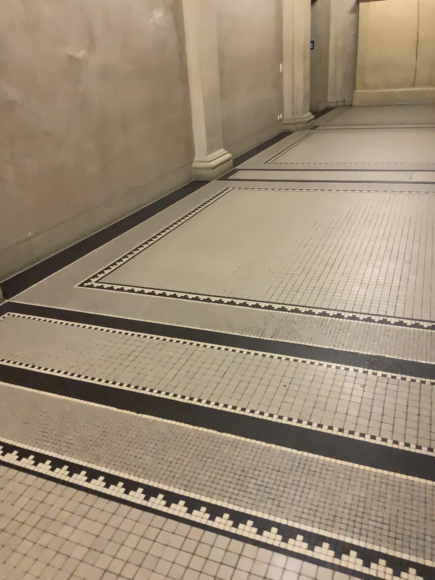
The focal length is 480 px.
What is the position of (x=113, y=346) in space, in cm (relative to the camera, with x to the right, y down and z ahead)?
(-55, 33, 255)

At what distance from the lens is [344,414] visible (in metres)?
1.93

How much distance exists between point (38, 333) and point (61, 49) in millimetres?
2329

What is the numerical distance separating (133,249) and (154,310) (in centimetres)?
115

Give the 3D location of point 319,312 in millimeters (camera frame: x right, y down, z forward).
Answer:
(581, 164, 2717)

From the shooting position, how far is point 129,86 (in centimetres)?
466

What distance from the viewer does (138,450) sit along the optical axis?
1825 mm

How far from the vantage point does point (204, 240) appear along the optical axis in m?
4.00

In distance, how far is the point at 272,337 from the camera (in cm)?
252

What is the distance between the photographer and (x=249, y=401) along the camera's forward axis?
6.76ft

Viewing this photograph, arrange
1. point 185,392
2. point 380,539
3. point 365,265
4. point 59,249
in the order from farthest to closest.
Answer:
point 59,249 > point 365,265 > point 185,392 > point 380,539

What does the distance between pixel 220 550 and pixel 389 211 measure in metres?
3.65

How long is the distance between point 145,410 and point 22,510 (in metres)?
0.60

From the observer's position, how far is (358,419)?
6.22 feet

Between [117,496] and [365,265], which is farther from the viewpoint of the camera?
[365,265]

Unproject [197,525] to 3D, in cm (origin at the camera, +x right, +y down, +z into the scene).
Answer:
(-6, 76, 150)

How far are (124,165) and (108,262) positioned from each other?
1462mm

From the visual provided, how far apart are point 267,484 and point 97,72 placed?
3779mm

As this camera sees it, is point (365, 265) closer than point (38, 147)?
Yes

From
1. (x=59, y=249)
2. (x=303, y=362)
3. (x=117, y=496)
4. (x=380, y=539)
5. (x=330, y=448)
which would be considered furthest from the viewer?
(x=59, y=249)

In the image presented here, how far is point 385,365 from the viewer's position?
2.21 m

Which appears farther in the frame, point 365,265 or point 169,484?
point 365,265

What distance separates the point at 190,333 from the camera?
103 inches
